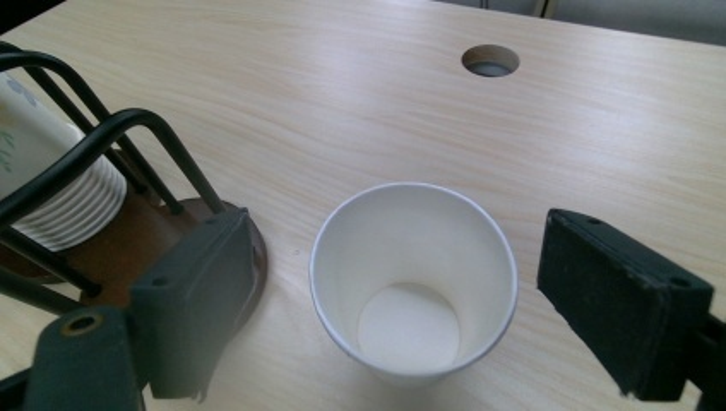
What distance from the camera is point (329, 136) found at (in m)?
0.285

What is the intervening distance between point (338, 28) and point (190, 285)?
14.48 inches

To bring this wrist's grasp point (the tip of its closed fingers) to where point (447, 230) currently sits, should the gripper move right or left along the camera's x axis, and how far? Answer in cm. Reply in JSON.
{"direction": "right", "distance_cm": 2.8}

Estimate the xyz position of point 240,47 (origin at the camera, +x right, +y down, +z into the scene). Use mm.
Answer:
(-123, -159, 374)

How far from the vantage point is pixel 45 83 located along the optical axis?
184mm

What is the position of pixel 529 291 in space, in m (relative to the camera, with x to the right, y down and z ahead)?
(0.090, 0.047, 0.199)

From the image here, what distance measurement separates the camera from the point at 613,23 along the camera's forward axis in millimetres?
1361

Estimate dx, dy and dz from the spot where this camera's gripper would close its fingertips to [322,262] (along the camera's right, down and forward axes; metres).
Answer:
(-0.024, 0.015, 0.029)

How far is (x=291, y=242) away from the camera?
0.762 ft

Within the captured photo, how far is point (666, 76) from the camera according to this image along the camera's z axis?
288 mm

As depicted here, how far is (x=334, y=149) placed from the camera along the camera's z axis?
276mm

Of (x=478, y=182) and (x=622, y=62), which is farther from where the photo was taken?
(x=622, y=62)

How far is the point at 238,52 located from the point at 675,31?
159.5cm

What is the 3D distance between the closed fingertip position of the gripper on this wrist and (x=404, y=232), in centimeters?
6.0

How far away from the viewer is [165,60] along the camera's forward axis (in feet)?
1.224

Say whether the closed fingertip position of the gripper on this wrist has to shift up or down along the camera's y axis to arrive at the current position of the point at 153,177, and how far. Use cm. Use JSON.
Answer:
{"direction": "up", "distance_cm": 2.3}

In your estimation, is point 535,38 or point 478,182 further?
point 535,38

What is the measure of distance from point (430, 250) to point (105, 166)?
0.214 metres

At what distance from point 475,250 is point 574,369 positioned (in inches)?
3.22

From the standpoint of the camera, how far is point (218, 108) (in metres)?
0.319

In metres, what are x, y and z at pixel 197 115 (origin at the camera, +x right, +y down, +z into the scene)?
(-0.140, -0.076, 0.315)

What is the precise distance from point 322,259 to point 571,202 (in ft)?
0.559

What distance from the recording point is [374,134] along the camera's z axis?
0.924ft

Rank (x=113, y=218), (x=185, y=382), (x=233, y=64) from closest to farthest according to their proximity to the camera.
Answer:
(x=185, y=382) → (x=113, y=218) → (x=233, y=64)

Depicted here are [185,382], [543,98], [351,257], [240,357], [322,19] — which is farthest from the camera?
[322,19]

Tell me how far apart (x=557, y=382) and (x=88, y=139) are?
209 mm

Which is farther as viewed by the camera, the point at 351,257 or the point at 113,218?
the point at 113,218
